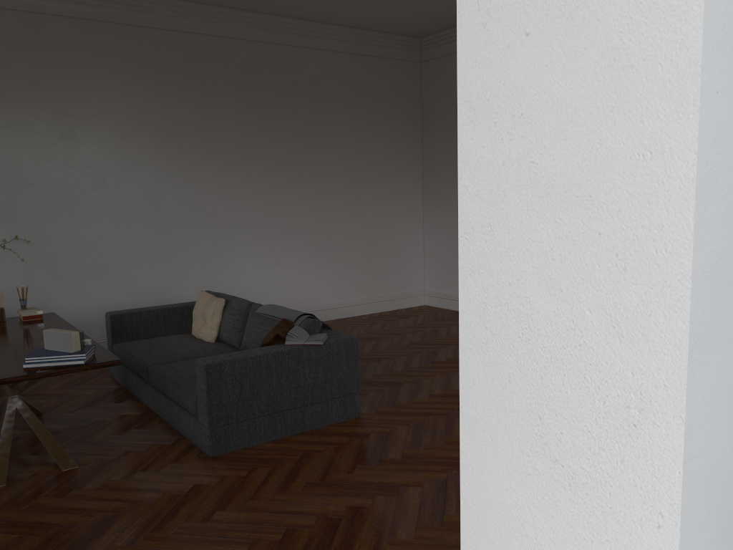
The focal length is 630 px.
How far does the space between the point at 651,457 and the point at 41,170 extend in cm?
720

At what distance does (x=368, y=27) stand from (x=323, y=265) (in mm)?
3317

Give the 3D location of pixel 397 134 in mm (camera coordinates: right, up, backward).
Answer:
(457, 2257, -9314)

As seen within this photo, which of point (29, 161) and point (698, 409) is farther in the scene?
point (29, 161)

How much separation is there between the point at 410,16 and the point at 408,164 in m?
2.10

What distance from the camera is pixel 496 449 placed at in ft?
2.59

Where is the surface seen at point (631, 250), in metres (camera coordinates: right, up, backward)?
(0.26, 0.04, -0.61)

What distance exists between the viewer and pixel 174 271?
24.9 ft

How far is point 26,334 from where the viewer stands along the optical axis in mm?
4750

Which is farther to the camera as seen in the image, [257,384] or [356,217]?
[356,217]

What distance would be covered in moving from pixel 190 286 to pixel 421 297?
3.72 meters

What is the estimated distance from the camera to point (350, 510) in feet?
11.4

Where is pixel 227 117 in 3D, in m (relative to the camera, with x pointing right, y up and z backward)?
(-1.70, 2.09, -7.77)

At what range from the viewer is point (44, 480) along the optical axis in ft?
13.1

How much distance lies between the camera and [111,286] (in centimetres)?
718

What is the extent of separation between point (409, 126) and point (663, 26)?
9140mm

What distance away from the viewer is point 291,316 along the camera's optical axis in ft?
16.6

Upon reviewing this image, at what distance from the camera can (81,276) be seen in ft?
22.9

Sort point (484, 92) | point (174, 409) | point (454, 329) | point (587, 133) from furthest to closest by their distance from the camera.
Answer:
point (454, 329) → point (174, 409) → point (484, 92) → point (587, 133)

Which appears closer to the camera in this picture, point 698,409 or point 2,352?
point 698,409

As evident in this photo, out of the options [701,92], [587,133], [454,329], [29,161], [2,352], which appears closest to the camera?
[587,133]

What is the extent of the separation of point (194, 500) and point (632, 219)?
3529mm

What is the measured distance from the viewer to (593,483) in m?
0.68
